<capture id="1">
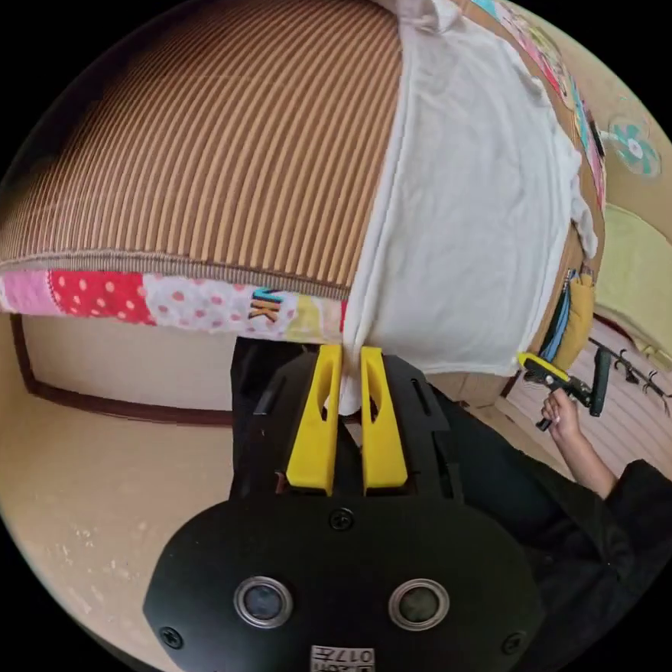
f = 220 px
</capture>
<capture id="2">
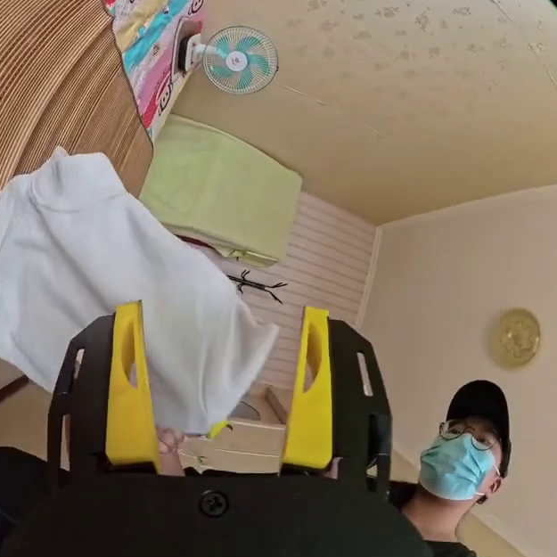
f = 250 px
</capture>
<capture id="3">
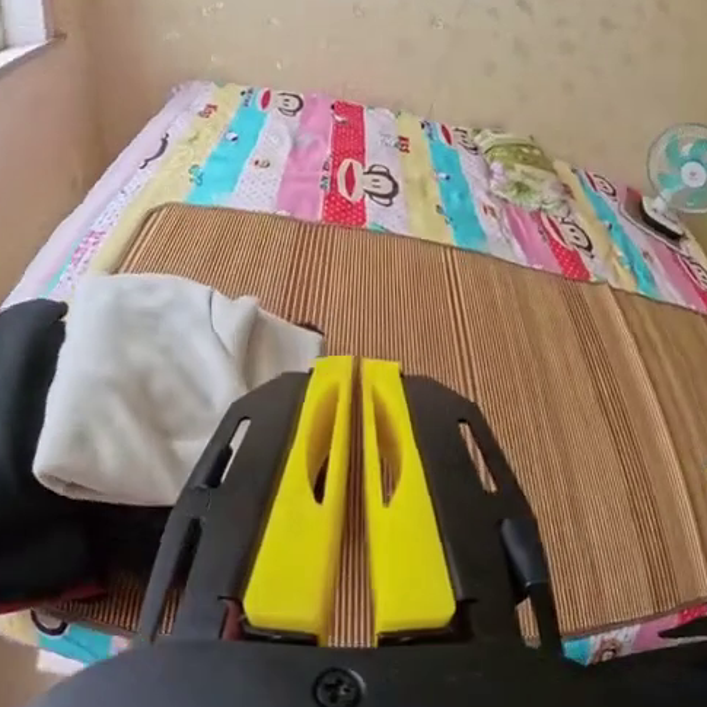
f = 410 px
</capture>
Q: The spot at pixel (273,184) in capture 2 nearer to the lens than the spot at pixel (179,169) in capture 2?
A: no
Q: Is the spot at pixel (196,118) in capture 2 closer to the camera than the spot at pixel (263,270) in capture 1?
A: no
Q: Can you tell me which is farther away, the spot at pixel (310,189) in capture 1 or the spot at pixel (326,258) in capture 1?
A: spot at pixel (326,258) in capture 1
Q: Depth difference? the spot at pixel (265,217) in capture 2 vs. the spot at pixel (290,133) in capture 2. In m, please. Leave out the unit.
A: 0.412
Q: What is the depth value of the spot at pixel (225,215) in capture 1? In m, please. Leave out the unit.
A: 0.137
